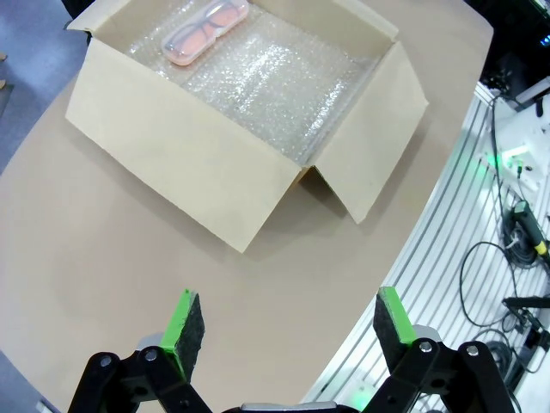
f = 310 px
Q: Depth comparison between point (313, 243) and point (79, 58): which is farther?
A: Point (79, 58)
Q: i need the depth for point (94, 297)
A: 14.6 inches
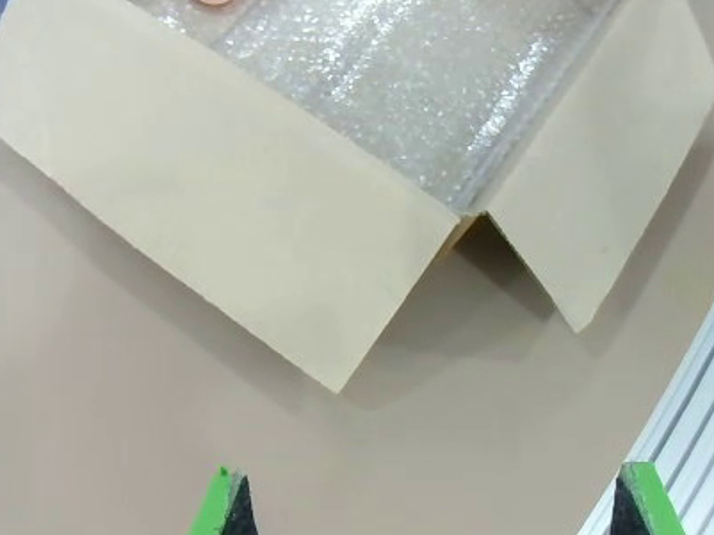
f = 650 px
Q: i need the depth for point (152, 24)
A: 13.8 inches
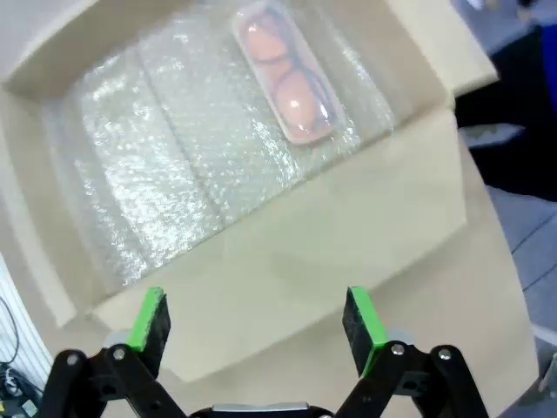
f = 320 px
Q: i need the depth for point (149, 14)
A: 10.6 inches
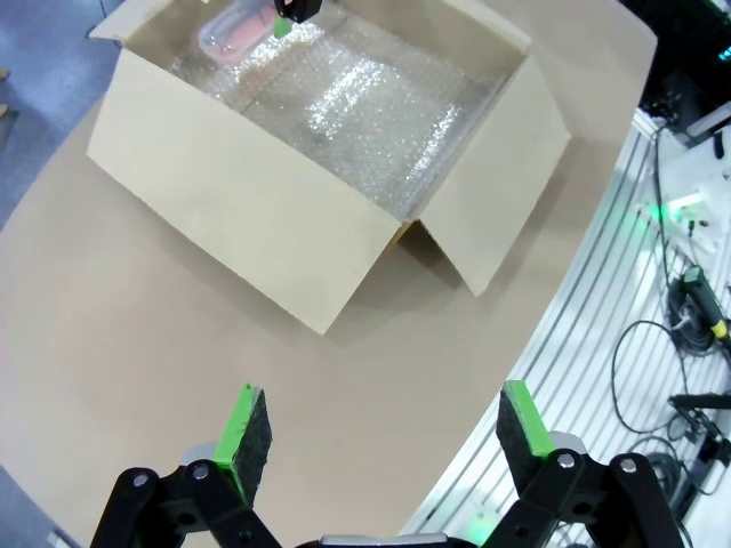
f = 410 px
Q: i need the depth for point (679, 509)
A: 21.9 inches
